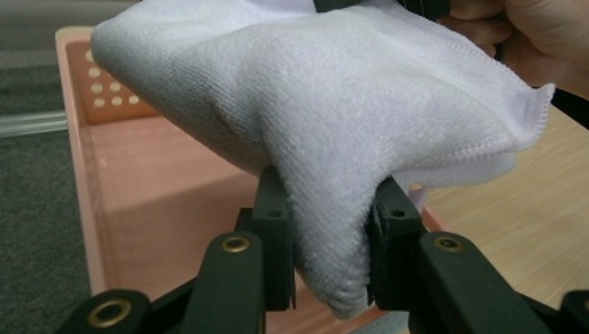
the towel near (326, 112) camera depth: 9.2 centimeters
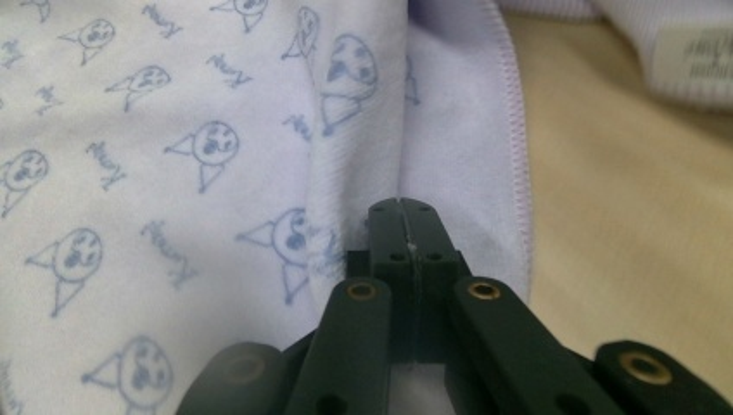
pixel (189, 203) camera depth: 11.7 centimeters
